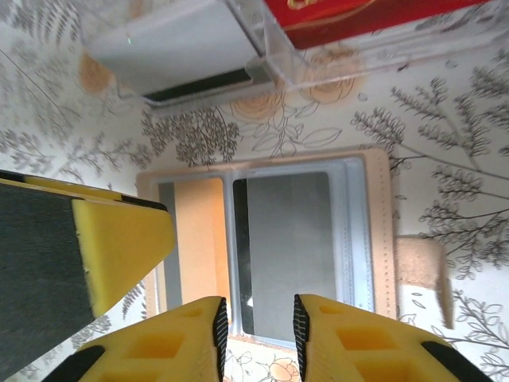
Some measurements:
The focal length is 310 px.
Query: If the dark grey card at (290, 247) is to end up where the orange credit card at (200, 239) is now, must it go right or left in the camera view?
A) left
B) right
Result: A
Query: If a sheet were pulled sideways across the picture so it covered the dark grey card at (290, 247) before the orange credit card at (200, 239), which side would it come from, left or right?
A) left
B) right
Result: B
